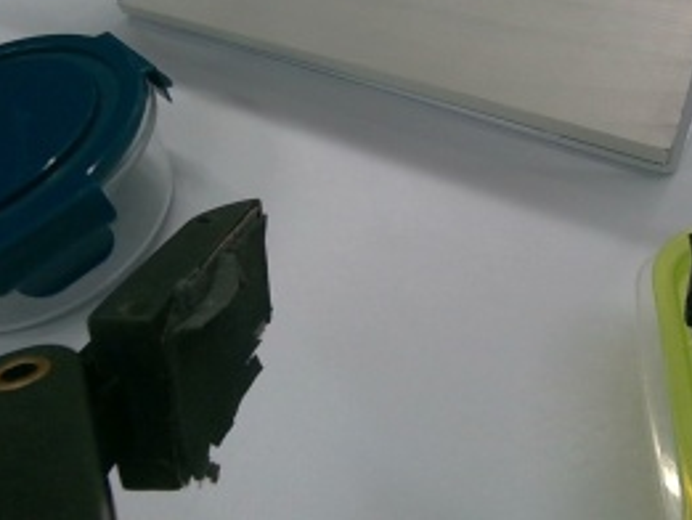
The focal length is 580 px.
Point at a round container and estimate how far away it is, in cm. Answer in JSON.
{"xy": [22, 171], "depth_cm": 22.1}
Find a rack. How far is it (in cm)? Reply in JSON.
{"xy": [552, 33], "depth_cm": 32.9}
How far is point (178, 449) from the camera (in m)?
0.068
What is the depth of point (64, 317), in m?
0.258
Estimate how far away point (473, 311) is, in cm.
23.7
